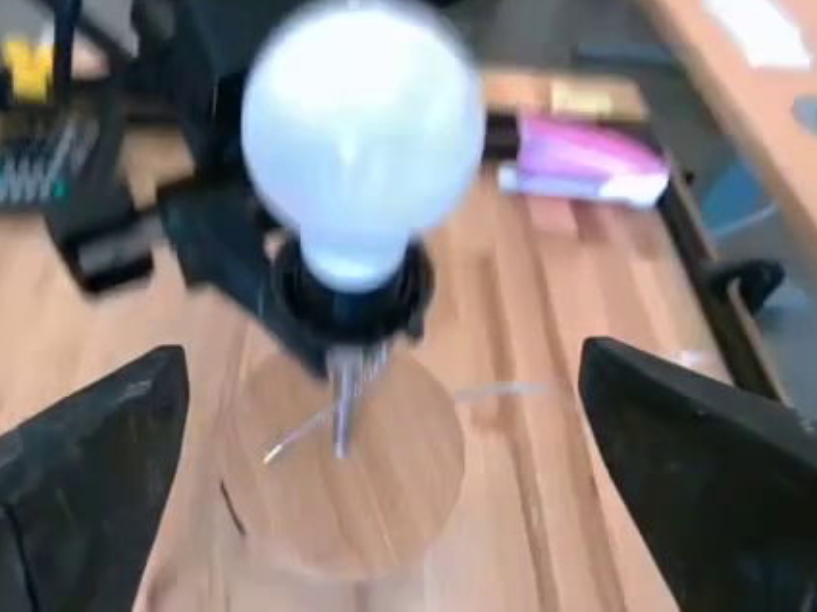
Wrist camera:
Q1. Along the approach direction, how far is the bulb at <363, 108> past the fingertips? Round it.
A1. 5 centimetres.

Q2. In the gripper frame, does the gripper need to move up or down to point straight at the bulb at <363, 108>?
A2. Up.

